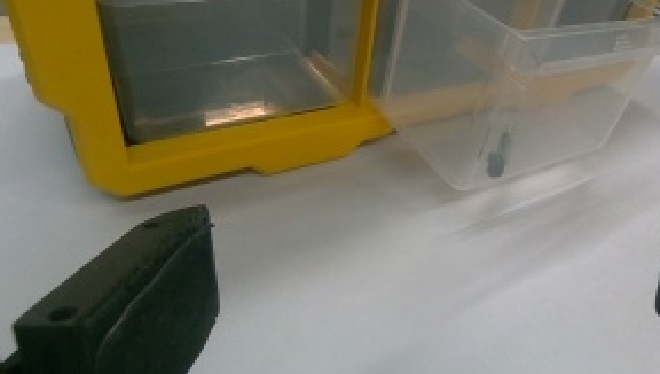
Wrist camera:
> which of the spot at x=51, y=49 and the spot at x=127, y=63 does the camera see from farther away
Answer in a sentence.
It's the spot at x=127, y=63.
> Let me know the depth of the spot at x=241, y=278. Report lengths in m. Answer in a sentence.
It's about 0.206 metres away.
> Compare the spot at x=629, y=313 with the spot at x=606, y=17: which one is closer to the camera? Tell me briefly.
The spot at x=629, y=313.
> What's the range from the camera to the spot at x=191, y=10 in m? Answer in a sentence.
It's 0.207 metres away.
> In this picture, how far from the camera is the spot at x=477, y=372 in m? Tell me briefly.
About 0.181 metres from the camera.
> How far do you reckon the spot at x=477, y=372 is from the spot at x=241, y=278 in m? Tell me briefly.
Just about 0.100 metres.
